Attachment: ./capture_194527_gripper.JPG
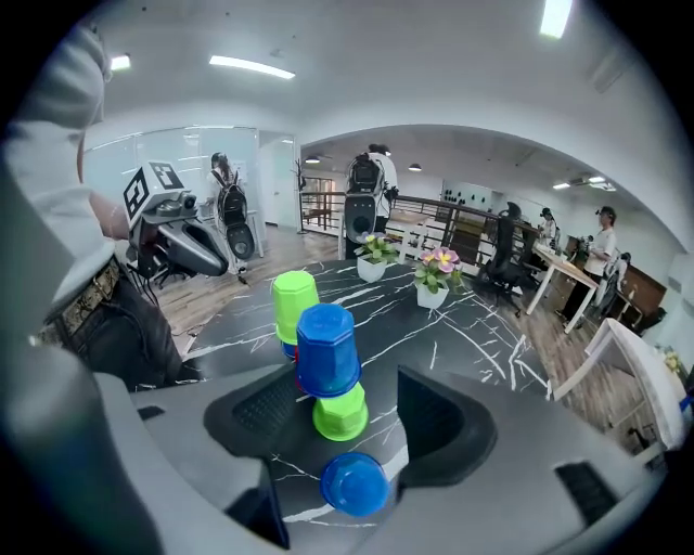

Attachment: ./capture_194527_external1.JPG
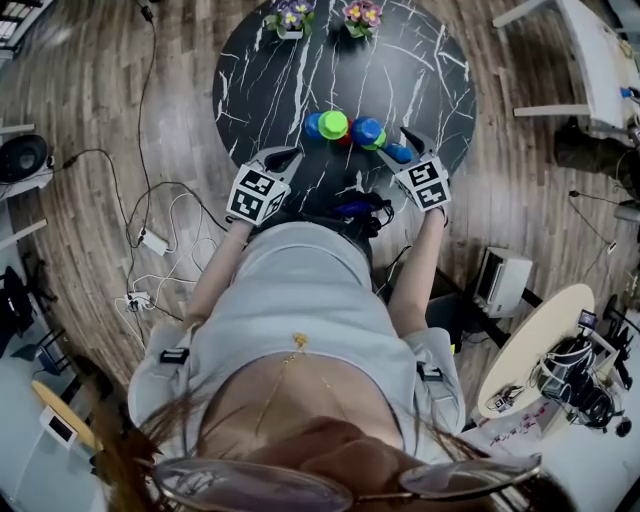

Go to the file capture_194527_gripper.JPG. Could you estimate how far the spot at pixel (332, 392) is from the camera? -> roughly 0.144 m
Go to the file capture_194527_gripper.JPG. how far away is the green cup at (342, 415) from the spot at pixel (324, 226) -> roughly 3.978 m
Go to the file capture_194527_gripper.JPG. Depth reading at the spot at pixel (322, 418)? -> roughly 0.153 m
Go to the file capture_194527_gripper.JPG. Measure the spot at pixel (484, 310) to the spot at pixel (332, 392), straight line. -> roughly 0.476 m
